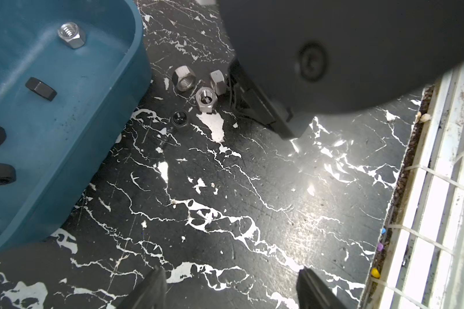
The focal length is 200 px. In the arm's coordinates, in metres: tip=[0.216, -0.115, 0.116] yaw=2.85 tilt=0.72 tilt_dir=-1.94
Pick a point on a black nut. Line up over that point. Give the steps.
Black nut: pixel (2, 171)
Where the gripper would land: (226, 248)
Offset right in the picture ≈ -0.216 m
Offset up in the picture ≈ 0.069 m
Picture right, in the arm's axes = (cos(yaw), sin(yaw)) = (cos(2.85), sin(2.85)) = (-0.958, 0.287)
Picture up, in the arm's axes = (-sin(yaw), cos(yaw)) = (-0.287, -0.958)
Move = offset right × picture right + offset up × picture up = -0.216 × (-0.958, 0.287) + 0.069 × (-0.287, -0.958) = (0.187, -0.128) m
New position = tip + move = (0.216, -0.115) + (0.187, -0.128) = (0.403, -0.243) m
Length of the move = √(0.187² + (-0.128)²) = 0.227 m
Lined up before moving (within 0.02 m)? 0.227 ≥ 0.02, so no
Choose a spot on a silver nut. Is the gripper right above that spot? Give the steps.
Silver nut: pixel (70, 33)
Where the gripper would land: (226, 248)
Offset right in the picture ≈ -0.182 m
Offset up in the picture ≈ 0.222 m
Picture right, in the arm's axes = (cos(yaw), sin(yaw)) = (cos(2.85), sin(2.85)) = (-0.958, 0.287)
Picture up, in the arm's axes = (-sin(yaw), cos(yaw)) = (-0.287, -0.958)
Move = offset right × picture right + offset up × picture up = -0.182 × (-0.958, 0.287) + 0.222 × (-0.287, -0.958) = (0.111, -0.265) m
New position = tip + move = (0.216, -0.115) + (0.111, -0.265) = (0.327, -0.380) m
Length of the move = √(0.111² + (-0.265)²) = 0.287 m
Lined up (within 0.02 m)? 0.287 ≥ 0.02, so no
